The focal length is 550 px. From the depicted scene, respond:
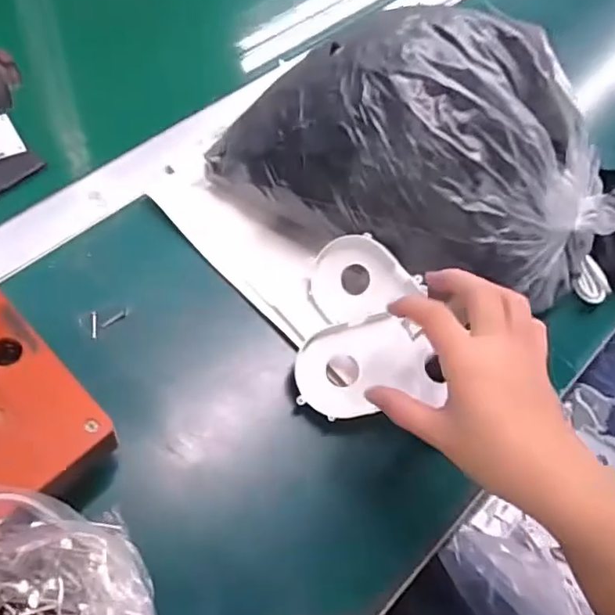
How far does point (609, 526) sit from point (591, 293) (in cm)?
25.0

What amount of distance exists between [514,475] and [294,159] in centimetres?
25.8

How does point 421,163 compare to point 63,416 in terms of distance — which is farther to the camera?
point 421,163

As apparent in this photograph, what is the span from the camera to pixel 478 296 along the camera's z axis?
32.6 centimetres

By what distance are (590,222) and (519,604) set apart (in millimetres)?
357

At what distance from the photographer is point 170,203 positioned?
44.5cm

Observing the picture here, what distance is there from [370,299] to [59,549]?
271 mm

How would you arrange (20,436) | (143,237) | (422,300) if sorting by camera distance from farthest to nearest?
(143,237) > (422,300) > (20,436)

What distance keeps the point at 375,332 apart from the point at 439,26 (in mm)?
217

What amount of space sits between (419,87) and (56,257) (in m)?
0.286

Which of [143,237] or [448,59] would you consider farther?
[143,237]

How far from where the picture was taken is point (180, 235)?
0.436 metres

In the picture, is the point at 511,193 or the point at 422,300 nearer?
the point at 422,300

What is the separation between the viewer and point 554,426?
0.930 feet

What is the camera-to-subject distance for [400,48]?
0.392m

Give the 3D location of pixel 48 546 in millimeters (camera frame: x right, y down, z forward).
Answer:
(-118, 109, 231)

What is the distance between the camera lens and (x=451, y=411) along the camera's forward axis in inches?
12.09

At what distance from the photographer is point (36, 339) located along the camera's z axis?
30.2 cm

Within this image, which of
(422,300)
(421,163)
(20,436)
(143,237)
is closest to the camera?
(20,436)

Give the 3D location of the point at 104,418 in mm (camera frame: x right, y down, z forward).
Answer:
(-116, 63, 296)

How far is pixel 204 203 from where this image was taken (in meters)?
0.454

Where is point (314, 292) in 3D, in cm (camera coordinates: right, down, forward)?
(0.3, -1.1, 43.2)

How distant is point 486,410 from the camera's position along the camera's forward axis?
29.6 centimetres
